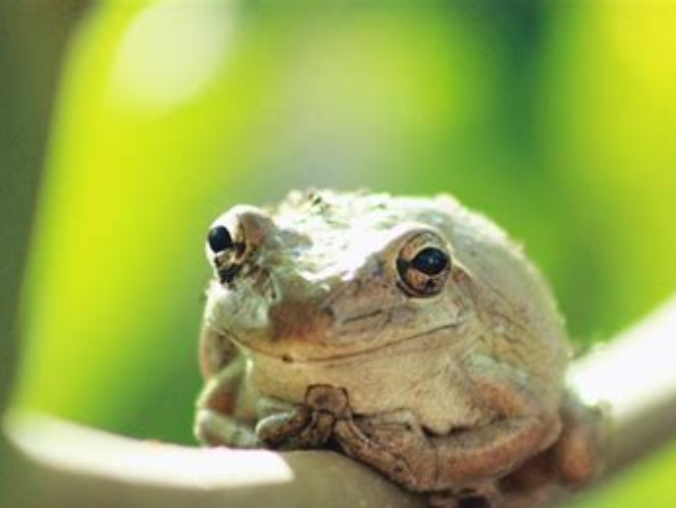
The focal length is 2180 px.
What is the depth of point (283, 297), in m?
0.184
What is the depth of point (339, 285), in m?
0.188
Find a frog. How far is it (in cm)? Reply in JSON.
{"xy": [390, 348], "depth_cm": 19.5}
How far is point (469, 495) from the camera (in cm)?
20.2
